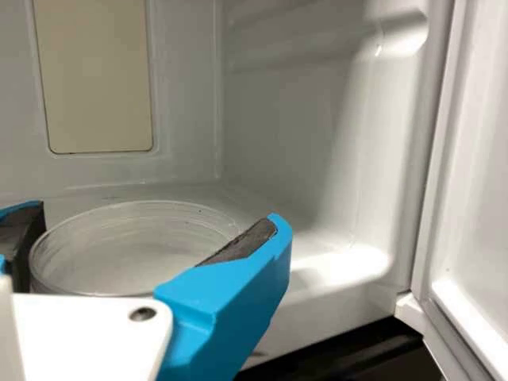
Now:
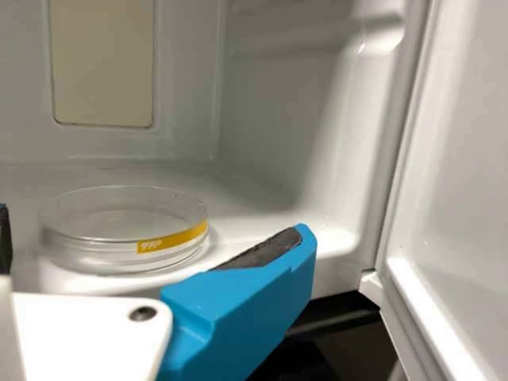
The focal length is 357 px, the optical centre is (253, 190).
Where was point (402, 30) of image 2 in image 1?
[425, 28]
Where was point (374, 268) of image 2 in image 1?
[410, 290]
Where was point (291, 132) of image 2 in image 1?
[303, 145]
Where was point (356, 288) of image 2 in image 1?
[392, 314]
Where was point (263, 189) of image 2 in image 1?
[275, 207]
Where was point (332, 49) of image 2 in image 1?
[344, 54]
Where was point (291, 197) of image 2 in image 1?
[308, 215]
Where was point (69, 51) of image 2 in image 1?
[61, 76]
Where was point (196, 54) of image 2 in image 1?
[194, 70]
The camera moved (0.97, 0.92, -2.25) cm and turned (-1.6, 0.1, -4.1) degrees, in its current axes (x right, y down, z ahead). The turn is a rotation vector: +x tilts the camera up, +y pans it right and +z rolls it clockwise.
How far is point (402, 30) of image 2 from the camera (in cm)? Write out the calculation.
Match in image 1: (425, 28)
Lens distortion: small
Corrected for the turn = (425, 28) rotated by (1.6, -0.1, 4.1) degrees = (438, 29)
Disparity in x = 438 - 402 = 36 px
Pixels from centre = 438 - 253 = 185 px
Depth = (focal length * move right - pixels from centre * move ahead) / disparity = (357 * 0.97 - 185 * (-2.25)) / 36 = (346.29 - (-416.25)) / 36 = 762.54 / 36 = 21.2 cm
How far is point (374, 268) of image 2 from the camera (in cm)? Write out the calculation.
Match in image 1: (410, 290)
Lens distortion: small
Corrected for the turn = (410, 290) rotated by (1.6, -0.1, 4.1) degrees = (401, 290)
Disparity in x = 401 - 374 = 27 px
Pixels from centre = 401 - 253 = 148 px
Depth = (focal length * move right - pixels from centre * move ahead) / disparity = (357 * 0.97 - 148 * (-2.25)) / 27 = (346.29 - (-333)) / 27 = 679.29 / 27 = 25.2 cm
